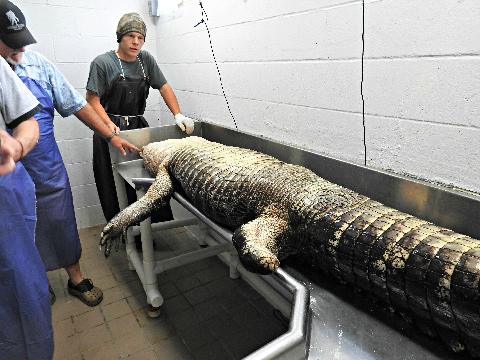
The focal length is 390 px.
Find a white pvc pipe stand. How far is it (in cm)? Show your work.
Pixel: (175, 261)
Edge pixels: (126, 231), (291, 306)
Apparent span = sqrt((291 - 126)^2 + (306 - 231)^2) = 181 px
Physical span: about 106.0 cm
Depth = focal length * physical span / apparent span = 390 * 106.0 / 181 = 228.4 cm
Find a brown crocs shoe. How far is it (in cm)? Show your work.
Pixel: (86, 292)
Edge pixels: (67, 283), (102, 299)
Apparent span = sqrt((102 - 67)^2 + (299 - 283)^2) = 38 px
Physical span: about 23.0 cm
Depth = focal length * physical span / apparent span = 390 * 23.0 / 38 = 236.1 cm
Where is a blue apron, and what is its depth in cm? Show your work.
Pixel: (52, 191)
Edge pixels: (36, 80), (60, 268)
Apparent span = sqrt((60 - 36)^2 + (268 - 80)^2) = 190 px
Physical span: about 103.7 cm
Depth = focal length * physical span / apparent span = 390 * 103.7 / 190 = 212.9 cm
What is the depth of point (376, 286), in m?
1.258
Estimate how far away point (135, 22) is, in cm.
252.9
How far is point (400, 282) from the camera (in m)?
1.204
